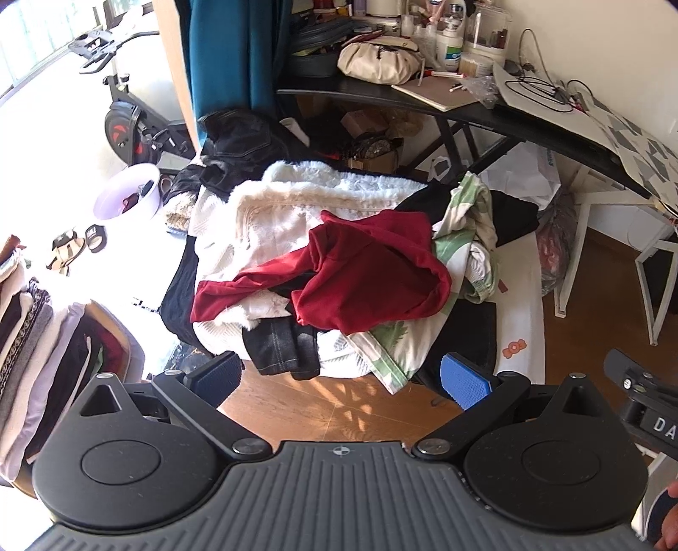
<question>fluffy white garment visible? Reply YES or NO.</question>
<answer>YES</answer>
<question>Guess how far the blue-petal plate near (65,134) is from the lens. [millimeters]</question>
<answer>This photo doesn't show any blue-petal plate.</answer>
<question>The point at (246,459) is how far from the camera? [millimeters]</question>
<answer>Its depth is about 57 mm.</answer>
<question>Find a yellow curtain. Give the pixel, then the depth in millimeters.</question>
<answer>I can't find the yellow curtain in this picture.</answer>
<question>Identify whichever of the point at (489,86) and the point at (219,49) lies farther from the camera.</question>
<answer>The point at (489,86), it's more distant.</answer>
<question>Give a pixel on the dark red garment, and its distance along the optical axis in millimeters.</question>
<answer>(368,276), 461 mm</answer>
